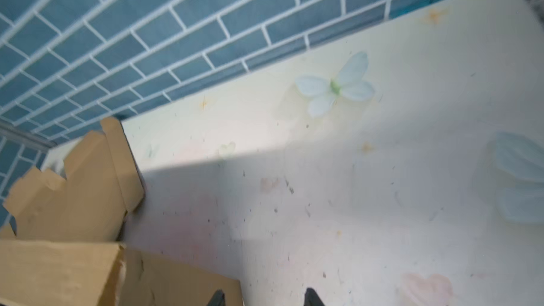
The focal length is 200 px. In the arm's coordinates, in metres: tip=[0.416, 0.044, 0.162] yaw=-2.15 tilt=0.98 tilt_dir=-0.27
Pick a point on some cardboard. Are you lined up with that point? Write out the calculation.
Cardboard: pixel (55, 280)
Spot straight below the gripper: (317, 292)
Error right in the image ≈ -0.152 m
Error up in the image ≈ 0.011 m
Image right, in the arm's axes = (cos(yaw), sin(yaw)) = (cos(-2.15), sin(-2.15)) = (-0.547, -0.837)
Image up, in the arm's axes = (-sin(yaw), cos(yaw)) = (0.837, -0.547)
Move = error right × image right + error up × image up = -0.152 × (-0.547, -0.837) + 0.011 × (0.837, -0.547) = (0.092, 0.121) m
Target = tip + move = (0.416, 0.044) + (0.092, 0.121) = (0.508, 0.165) m
Length of the move = √(0.092² + 0.121²) = 0.152 m
Lined up (within 0.02 m)? 0.152 ≥ 0.02, so no
